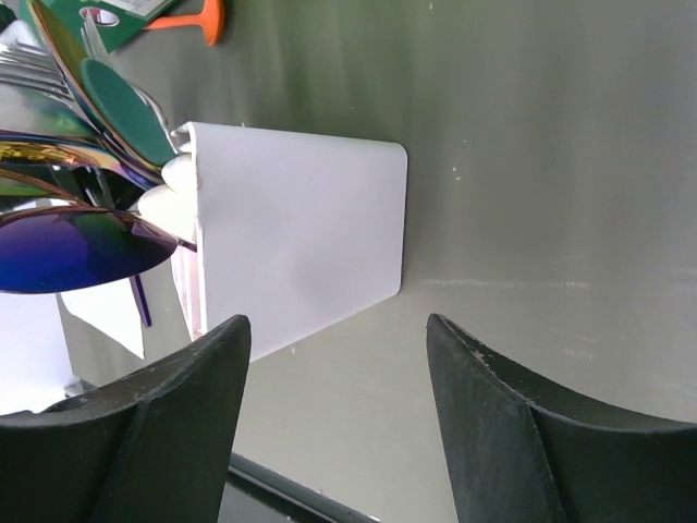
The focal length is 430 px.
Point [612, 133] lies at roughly 7.0 in from the camera.
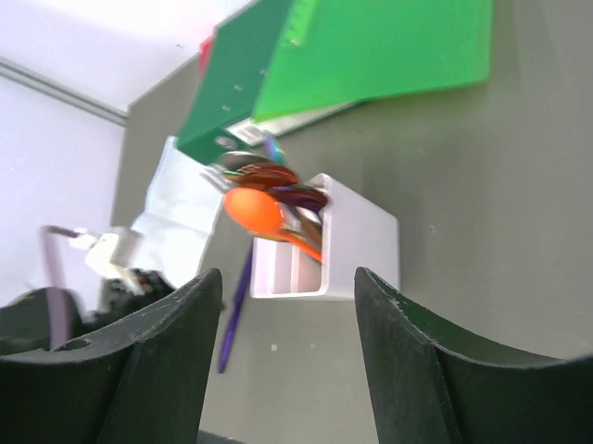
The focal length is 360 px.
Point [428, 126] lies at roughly 15.3 in from the camera.
